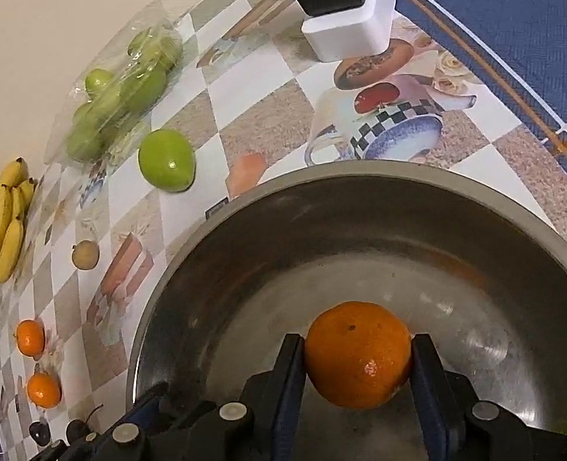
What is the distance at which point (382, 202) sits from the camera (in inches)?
5.63

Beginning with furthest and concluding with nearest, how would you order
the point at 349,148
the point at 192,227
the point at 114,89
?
1. the point at 114,89
2. the point at 192,227
3. the point at 349,148

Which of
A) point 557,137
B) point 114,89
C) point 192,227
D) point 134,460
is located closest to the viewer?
point 134,460

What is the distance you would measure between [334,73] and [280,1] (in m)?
0.135

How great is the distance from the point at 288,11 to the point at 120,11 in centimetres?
25.0

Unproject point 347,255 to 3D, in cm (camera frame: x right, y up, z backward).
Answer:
(3.0, -1.2, -16.3)

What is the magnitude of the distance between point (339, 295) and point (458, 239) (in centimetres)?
6.0

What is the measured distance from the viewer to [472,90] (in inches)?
6.24

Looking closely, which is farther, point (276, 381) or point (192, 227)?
point (192, 227)

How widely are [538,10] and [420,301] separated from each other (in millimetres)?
197

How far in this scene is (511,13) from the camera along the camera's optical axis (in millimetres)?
160

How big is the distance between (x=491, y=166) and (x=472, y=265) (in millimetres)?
51

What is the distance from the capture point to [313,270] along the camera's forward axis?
6.74 inches

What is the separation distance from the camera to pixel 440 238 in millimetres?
134

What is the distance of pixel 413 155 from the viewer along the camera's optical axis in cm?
16.6

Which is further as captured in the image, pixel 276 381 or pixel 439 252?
pixel 439 252

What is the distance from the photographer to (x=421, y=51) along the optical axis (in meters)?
0.185

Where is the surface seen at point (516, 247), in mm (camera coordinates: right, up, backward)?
(80, -5, -105)

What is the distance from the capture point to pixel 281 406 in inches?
3.17

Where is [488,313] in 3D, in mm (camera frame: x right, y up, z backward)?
(80, -33, -122)

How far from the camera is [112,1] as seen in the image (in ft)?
1.136

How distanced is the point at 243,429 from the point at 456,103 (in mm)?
173

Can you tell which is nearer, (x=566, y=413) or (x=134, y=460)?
(x=134, y=460)
